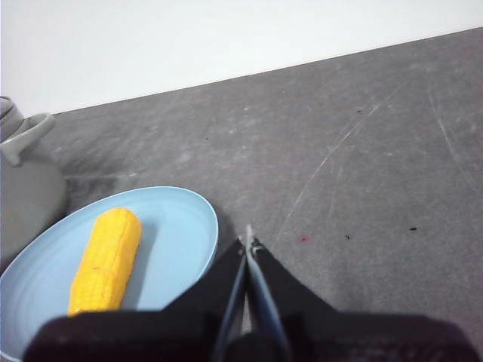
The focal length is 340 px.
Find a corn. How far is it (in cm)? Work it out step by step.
Pixel: (106, 260)
Endpoints: (82, 257), (131, 272)
Apparent span = sqrt((131 - 82)**2 + (272 - 257)**2) = 51 px
Actual span ~ 4.1 cm
Distance = focal length * actual span / apparent span = 340 * 4.1 / 51 = 27.3 cm
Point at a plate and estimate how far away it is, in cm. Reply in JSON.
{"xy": [185, 226], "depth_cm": 34.0}
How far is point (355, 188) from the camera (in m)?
0.34
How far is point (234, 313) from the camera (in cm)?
9.5
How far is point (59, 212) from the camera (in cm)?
38.2
